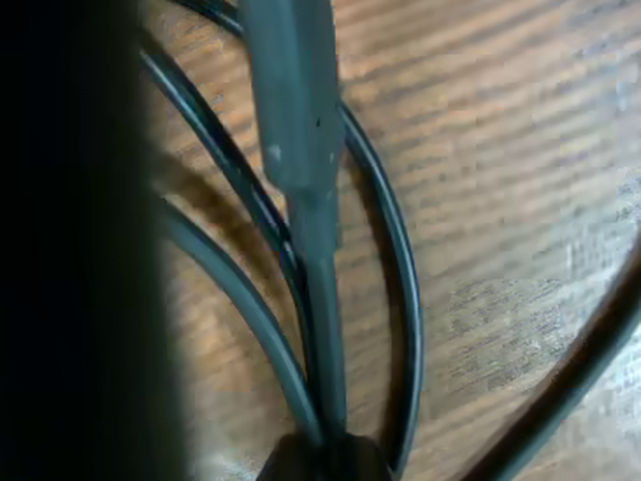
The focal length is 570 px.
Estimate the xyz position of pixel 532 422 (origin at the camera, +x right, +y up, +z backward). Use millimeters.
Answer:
(38, -33, -100)

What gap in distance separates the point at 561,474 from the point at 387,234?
57mm

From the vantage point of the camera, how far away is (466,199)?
0.09 meters

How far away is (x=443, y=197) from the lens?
91mm

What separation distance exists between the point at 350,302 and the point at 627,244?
4.8 centimetres

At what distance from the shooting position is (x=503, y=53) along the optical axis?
87 mm

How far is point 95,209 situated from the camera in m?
0.09

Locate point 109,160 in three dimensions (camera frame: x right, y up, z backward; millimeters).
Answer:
(-31, 12, -84)

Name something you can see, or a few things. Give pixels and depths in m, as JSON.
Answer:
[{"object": "long dark moulded plug", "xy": [294, 67], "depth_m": 0.072}]

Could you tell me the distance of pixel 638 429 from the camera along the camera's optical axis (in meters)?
0.10

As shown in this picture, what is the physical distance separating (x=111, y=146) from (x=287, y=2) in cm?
3.4

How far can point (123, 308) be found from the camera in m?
0.09

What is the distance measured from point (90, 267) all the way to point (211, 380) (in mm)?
26

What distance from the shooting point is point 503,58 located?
0.287ft

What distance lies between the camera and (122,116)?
8.3 cm
